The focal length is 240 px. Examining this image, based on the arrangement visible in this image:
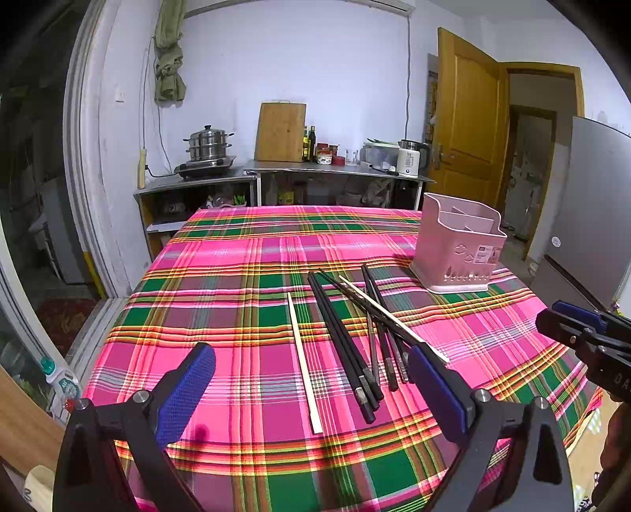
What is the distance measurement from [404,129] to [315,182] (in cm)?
87.2

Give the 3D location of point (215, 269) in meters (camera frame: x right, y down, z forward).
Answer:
(-0.160, -0.010, 0.378)

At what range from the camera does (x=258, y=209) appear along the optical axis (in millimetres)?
660

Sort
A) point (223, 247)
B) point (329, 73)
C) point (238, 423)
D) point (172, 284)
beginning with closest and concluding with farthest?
1. point (238, 423)
2. point (172, 284)
3. point (223, 247)
4. point (329, 73)

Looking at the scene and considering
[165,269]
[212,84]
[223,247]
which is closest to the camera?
[165,269]

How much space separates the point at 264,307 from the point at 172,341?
128 mm

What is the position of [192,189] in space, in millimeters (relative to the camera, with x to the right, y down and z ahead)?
(-738, -531, 1293)

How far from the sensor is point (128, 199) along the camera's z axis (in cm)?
100.6

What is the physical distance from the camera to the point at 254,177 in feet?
3.921

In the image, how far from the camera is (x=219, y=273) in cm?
37.0

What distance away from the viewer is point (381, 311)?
30.5cm

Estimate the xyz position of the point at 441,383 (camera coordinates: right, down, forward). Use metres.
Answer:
(0.047, 0.039, 0.073)

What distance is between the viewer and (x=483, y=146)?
1351 mm

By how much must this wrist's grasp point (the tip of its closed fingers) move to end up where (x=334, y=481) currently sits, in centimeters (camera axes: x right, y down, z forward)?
(1.7, 12.7, 0.7)

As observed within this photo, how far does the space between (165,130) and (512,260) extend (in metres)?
3.643

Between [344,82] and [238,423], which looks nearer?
[238,423]

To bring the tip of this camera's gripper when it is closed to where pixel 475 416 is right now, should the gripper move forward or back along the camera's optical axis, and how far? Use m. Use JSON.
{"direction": "back", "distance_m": 0.077}

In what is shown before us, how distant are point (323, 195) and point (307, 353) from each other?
5.112ft

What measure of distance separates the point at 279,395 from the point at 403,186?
5.976 feet

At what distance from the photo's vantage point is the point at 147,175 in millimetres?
1153

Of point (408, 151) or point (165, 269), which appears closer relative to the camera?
point (165, 269)

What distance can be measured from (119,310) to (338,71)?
2093 mm

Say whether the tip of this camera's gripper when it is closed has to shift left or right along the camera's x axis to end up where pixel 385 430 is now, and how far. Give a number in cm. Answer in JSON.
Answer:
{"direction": "right", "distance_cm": 6.5}

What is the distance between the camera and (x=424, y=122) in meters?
1.543

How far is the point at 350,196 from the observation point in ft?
5.492

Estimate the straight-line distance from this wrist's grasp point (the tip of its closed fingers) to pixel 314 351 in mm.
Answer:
136

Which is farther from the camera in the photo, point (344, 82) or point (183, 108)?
point (344, 82)
